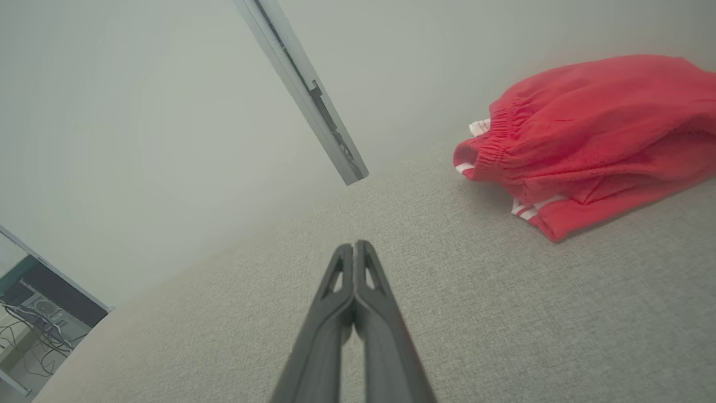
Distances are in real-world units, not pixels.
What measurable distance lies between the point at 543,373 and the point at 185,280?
54.1 cm

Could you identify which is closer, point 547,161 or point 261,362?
point 547,161

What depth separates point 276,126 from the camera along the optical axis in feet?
2.410

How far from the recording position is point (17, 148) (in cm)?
70.6

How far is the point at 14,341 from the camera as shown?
112.1 cm

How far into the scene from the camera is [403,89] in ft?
2.289

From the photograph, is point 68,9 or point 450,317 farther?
point 68,9

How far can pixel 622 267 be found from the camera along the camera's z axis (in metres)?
0.177

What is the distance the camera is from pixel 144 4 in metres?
0.622

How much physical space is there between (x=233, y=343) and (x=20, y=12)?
854 mm

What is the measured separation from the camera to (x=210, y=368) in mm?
295

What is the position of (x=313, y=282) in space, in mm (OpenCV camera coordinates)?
(-49, 87, 320)

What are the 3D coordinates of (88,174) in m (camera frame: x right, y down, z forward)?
(-0.688, -0.071, 0.750)

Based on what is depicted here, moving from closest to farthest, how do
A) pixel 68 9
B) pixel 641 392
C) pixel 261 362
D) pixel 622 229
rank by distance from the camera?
pixel 641 392 → pixel 622 229 → pixel 261 362 → pixel 68 9

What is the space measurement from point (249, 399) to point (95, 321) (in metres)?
1.569

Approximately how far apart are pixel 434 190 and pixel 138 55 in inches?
28.14

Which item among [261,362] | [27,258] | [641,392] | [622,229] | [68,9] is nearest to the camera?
[641,392]

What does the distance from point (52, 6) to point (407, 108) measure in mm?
779

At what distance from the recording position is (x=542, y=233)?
0.732 ft

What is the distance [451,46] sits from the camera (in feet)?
2.161

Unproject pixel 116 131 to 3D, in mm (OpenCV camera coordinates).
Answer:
(-584, -169, 719)

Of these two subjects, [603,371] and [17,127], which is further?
[17,127]

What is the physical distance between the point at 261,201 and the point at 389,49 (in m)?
0.480
